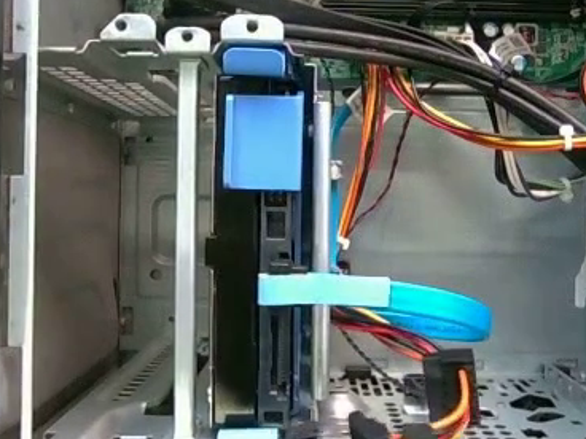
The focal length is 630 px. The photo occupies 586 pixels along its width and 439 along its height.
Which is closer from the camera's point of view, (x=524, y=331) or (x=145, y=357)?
(x=145, y=357)

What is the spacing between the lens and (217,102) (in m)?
0.176

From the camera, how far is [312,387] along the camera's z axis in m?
0.186

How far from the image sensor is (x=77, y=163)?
10.36 inches

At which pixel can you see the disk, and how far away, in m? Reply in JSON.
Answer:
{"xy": [238, 344], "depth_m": 0.180}

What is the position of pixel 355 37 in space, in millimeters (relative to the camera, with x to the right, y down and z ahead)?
(25, -71, 243)

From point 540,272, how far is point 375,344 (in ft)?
0.314

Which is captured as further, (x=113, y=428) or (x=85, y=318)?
(x=85, y=318)

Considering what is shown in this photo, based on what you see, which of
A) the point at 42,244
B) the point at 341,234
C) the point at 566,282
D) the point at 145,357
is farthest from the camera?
the point at 566,282

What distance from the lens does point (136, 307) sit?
0.329 meters

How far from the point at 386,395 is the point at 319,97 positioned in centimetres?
15.7

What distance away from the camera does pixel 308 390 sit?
0.188 metres

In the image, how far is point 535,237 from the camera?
32.7 centimetres

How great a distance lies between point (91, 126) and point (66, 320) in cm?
8.6

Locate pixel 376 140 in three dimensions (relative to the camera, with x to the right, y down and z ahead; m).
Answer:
(0.035, -0.033, 0.261)

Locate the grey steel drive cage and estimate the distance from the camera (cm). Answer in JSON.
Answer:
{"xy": [102, 288], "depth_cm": 29.4}

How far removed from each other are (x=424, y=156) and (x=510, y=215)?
5.5cm

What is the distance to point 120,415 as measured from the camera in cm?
20.7

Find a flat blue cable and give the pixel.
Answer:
(403, 304)

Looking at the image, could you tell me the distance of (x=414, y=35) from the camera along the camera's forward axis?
0.251 meters
